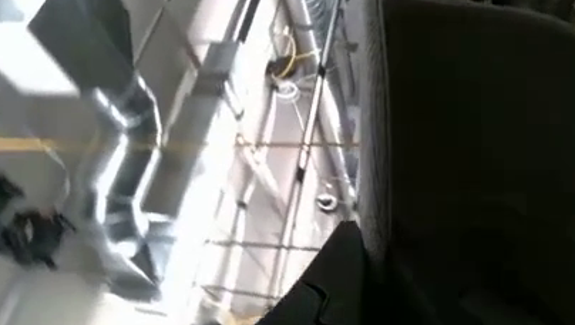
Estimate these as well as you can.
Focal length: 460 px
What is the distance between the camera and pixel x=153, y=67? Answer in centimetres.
About 327.4 centimetres.
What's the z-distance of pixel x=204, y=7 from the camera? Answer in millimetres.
About 3814 millimetres.
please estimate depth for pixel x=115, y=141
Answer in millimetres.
About 2529 millimetres.
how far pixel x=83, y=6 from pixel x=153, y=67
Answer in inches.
About 52.9 inches.
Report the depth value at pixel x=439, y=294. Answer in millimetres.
About 68 millimetres.
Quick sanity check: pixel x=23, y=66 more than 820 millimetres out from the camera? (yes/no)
Yes.
